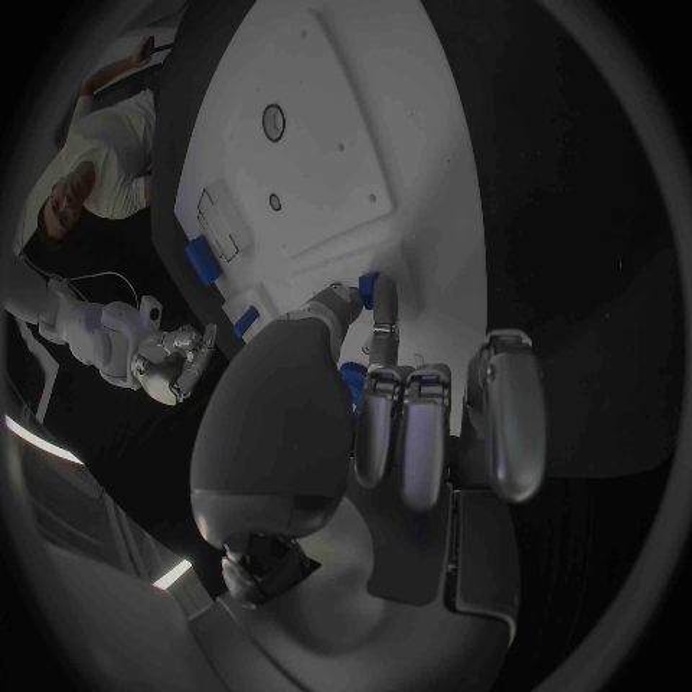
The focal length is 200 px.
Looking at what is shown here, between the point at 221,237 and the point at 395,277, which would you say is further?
the point at 221,237

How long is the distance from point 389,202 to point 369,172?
0.018 m

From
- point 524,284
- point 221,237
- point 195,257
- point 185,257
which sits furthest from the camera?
point 185,257

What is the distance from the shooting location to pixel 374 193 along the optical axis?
0.335 ft

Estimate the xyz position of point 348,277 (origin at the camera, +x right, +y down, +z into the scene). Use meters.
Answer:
(-0.001, -0.044, 0.150)

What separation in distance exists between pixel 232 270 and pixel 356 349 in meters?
0.197

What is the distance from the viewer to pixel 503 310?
113 mm

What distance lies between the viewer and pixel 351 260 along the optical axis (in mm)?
140

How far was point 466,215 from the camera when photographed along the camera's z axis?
91 mm

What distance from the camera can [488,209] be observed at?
0.086 m

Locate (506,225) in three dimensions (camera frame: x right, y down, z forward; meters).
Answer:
(0.090, -0.056, 0.085)

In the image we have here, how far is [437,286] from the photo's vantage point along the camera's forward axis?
127 mm

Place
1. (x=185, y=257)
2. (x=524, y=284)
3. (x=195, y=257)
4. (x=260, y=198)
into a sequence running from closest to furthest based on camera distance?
(x=524, y=284) → (x=260, y=198) → (x=195, y=257) → (x=185, y=257)

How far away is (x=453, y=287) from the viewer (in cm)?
12.1

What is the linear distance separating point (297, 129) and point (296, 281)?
0.109 m

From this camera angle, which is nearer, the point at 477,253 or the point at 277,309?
the point at 477,253

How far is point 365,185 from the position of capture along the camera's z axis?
101 millimetres

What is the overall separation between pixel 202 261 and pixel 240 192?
0.130 metres

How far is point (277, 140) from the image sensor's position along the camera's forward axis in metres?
0.102

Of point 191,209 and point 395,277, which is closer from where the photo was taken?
point 395,277

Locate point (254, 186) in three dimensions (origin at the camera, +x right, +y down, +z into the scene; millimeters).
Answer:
(-81, -110, 136)

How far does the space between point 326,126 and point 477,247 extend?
105mm

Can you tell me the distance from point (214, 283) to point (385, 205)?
35.6cm
